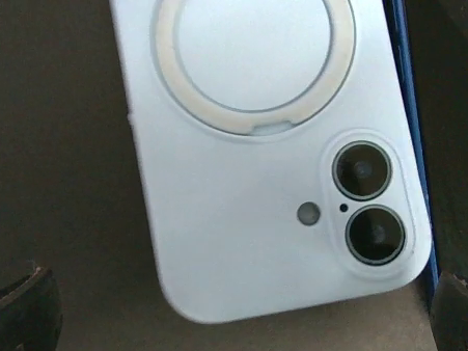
Operator: Tell the distance of the fingers tips to the pale-blue phone case at column 242, row 112. Measure in centimetres. A rough figure will do.
Robot: 5
